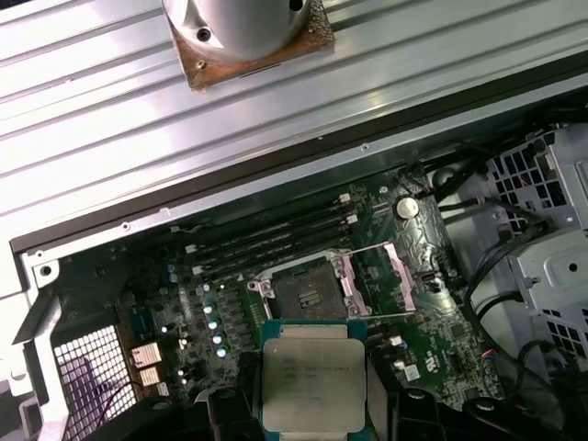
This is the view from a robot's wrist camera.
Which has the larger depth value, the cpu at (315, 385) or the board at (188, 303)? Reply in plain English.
The board.
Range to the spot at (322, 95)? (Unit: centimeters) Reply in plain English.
About 37.6 centimeters.
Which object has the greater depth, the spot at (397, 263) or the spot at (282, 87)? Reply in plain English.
That's the spot at (282, 87).
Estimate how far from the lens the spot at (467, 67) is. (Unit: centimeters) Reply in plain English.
Close to 37.2 centimeters.
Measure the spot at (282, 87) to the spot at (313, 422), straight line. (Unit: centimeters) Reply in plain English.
They're about 32.0 centimeters apart.
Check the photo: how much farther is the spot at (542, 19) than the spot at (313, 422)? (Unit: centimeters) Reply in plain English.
Approximately 22.5 centimeters.
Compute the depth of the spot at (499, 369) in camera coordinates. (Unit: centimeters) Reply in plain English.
34.3 centimeters or so.
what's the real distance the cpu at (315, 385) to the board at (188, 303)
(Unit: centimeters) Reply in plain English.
22.0 centimeters or so.
